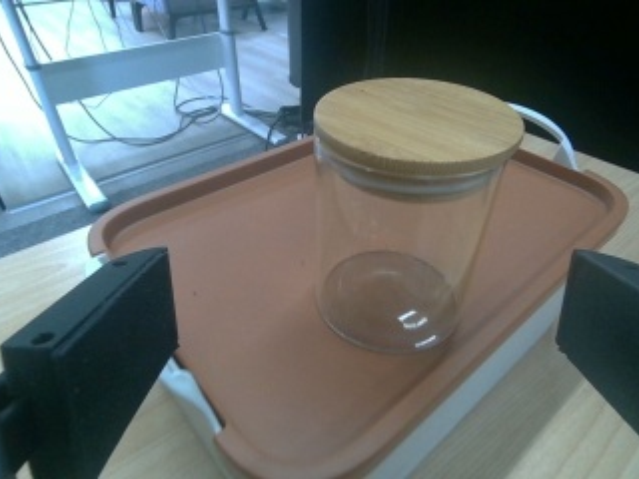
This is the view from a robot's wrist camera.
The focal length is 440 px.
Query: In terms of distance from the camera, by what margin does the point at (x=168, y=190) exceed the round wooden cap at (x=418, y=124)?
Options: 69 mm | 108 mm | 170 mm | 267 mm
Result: 108 mm
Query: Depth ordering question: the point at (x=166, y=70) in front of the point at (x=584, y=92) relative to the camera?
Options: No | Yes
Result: No
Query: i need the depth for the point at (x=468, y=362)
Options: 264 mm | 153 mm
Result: 153 mm
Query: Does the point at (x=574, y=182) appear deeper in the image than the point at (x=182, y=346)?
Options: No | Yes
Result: Yes
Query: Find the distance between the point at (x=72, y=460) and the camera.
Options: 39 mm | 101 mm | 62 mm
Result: 62 mm
